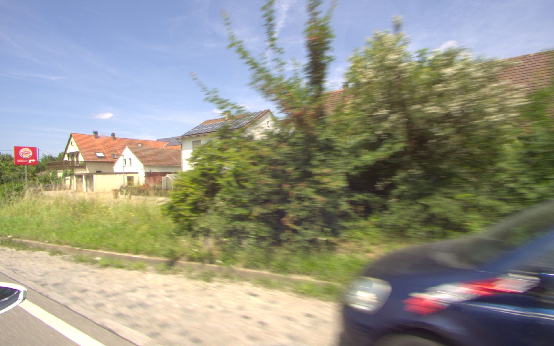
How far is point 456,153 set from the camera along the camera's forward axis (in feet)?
16.7

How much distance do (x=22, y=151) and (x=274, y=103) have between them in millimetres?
19378

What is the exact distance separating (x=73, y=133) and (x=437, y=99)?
59225 mm

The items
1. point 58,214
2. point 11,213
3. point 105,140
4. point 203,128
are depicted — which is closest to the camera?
point 58,214

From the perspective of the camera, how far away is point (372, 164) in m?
4.75

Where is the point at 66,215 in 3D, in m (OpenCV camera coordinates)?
(-6.18, 1.04, 8.30)

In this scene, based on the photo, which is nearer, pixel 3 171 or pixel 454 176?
pixel 454 176

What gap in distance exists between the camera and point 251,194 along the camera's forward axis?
5003mm

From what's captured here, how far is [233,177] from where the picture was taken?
4.92m

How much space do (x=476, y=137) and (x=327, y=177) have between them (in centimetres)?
252

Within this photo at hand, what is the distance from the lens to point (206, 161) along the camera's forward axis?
17.8 ft

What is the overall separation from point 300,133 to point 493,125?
3.11 m

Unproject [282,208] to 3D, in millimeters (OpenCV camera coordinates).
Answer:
(81, 464, 4485)

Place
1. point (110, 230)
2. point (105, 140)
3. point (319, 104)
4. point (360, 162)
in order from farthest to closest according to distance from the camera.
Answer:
point (105, 140), point (110, 230), point (360, 162), point (319, 104)

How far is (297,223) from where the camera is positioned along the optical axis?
4.85 metres

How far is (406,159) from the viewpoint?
19.0ft

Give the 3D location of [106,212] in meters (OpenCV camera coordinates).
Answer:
(-4.74, 0.93, 7.88)

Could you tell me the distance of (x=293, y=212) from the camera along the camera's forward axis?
15.0 feet

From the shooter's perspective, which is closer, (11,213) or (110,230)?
(110,230)

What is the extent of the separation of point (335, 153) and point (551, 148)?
3729 millimetres

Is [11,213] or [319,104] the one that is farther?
[11,213]

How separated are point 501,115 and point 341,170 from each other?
2470mm

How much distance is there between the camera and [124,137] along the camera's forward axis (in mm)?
56893
